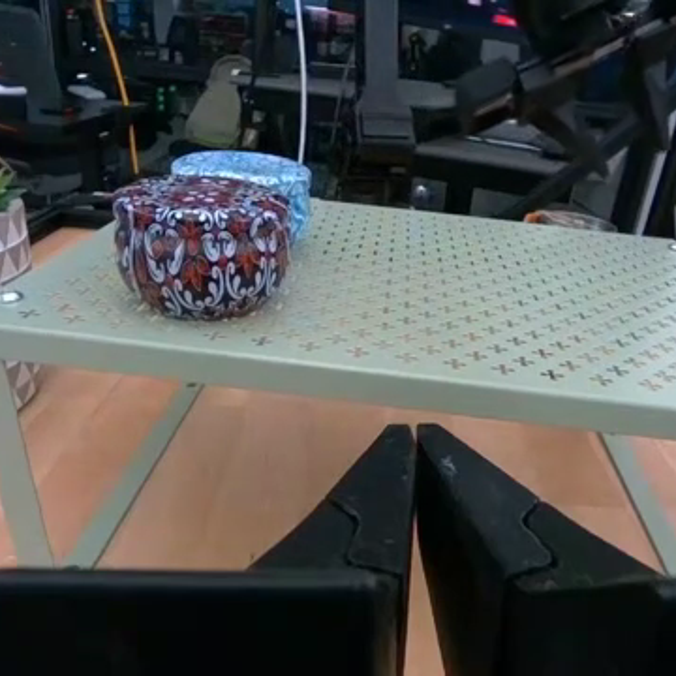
Operator: Could a parallel gripper set to 3.3 cm close around the purple patterned holder at (203, 226)? Yes or no?
Robot: no
